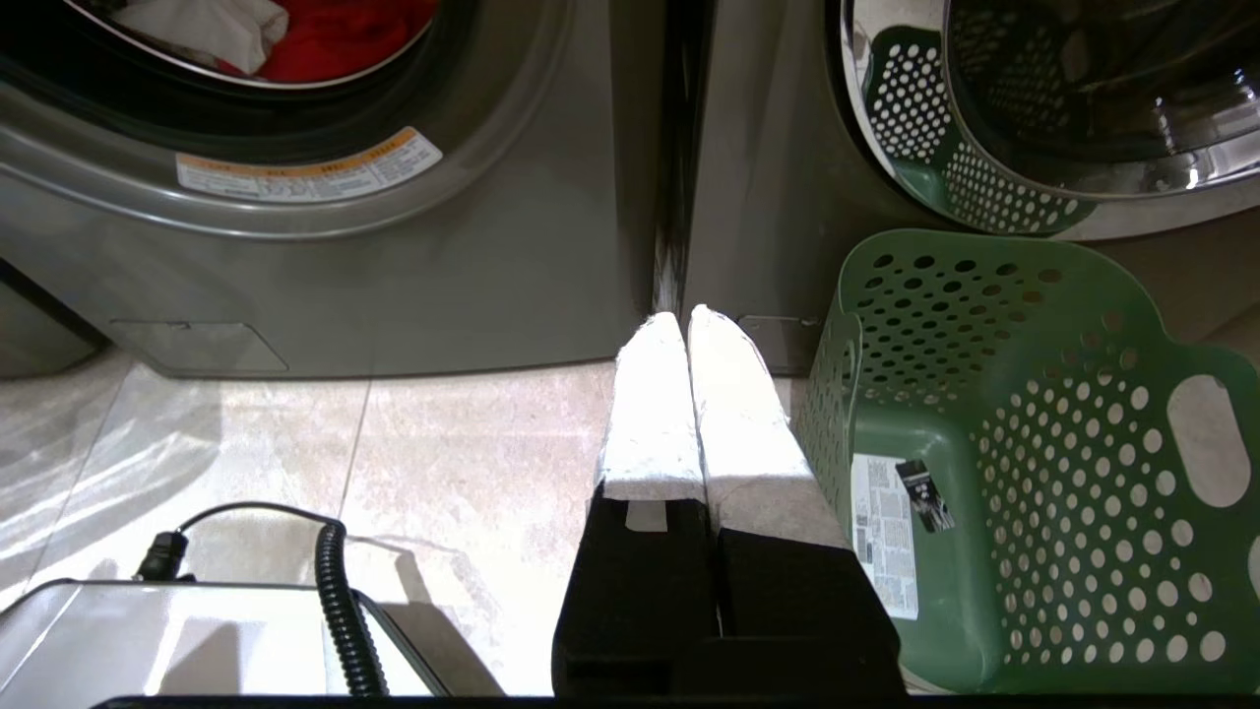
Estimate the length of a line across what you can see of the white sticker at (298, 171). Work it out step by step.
Physical size ≈ 24.0 cm
Endpoints: (182, 185), (441, 155)
Size in pixels = sqrt((441 - 182)^2 + (185 - 155)^2) = 261 px
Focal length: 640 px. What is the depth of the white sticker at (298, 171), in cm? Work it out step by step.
Depth = focal length * physical size / size in pixels = 640 * 24.0 / 261 = 58.9 cm
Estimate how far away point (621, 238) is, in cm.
64.5
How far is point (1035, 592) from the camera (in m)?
0.620
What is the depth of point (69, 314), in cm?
78.5
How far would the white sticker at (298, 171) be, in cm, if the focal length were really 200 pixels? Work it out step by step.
Depth = focal length * physical size / size in pixels = 200 * 24.0 / 261 = 18.4 cm
